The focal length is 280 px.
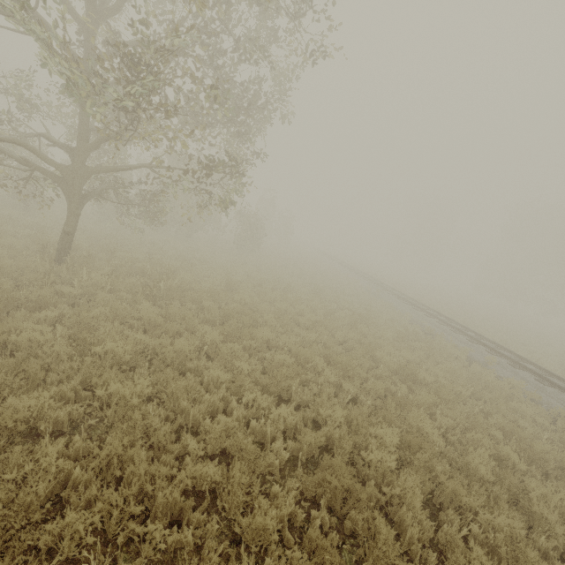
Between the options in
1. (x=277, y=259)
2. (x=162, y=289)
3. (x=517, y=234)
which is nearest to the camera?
(x=162, y=289)

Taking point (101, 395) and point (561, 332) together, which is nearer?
point (101, 395)

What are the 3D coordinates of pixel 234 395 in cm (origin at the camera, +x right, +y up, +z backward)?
(-104, -245, -610)

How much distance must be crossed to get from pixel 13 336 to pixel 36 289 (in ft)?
9.34

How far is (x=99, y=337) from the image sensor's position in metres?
5.82

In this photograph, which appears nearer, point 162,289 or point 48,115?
point 162,289

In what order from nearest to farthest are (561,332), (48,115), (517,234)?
(48,115) → (561,332) → (517,234)

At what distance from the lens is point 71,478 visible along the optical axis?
11.2ft

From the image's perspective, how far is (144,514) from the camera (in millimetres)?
3348

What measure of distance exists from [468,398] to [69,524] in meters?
10.1

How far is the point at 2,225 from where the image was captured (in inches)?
445

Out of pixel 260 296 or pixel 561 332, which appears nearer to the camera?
pixel 260 296

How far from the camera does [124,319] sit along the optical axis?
301 inches

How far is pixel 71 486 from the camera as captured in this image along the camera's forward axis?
327cm

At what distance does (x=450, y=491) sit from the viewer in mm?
4707

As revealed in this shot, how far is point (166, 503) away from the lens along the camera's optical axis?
3445 millimetres

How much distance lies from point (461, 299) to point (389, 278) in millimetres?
10736

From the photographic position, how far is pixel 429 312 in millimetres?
18891

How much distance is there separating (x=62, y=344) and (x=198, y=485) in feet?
12.1

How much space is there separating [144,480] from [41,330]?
478 centimetres

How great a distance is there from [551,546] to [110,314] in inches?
375
